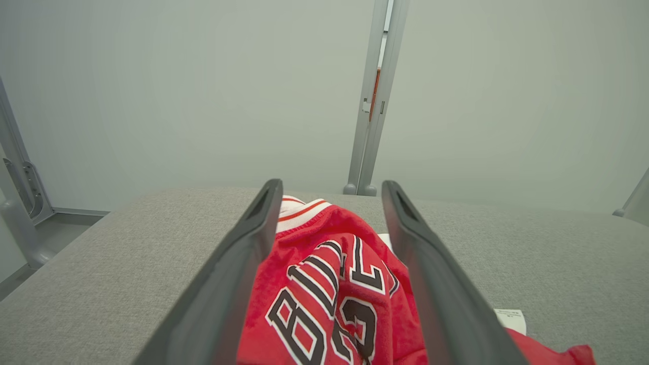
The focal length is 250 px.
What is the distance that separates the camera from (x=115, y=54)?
1.989 ft

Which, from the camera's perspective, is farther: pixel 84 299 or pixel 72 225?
pixel 72 225

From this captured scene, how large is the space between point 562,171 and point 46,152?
1.61 meters

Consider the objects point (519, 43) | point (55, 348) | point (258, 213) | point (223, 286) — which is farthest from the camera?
point (519, 43)

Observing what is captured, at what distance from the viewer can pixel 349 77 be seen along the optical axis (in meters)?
0.65

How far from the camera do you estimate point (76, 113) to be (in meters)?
0.66

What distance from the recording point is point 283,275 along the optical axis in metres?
0.20

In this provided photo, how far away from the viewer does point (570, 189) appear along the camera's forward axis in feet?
2.64

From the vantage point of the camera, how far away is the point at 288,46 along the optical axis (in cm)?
61.6

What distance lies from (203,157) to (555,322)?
0.80 meters

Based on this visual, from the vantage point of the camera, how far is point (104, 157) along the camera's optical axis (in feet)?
2.36

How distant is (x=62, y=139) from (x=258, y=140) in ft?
1.90

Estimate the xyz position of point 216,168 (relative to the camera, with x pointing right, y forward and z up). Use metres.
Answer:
(-0.325, 0.747, 0.019)

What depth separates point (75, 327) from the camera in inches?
8.12

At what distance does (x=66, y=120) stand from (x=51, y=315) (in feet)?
2.35

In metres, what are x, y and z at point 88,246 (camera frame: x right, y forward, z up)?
(-0.298, 0.302, -0.091)

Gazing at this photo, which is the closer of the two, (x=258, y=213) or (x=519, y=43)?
(x=258, y=213)

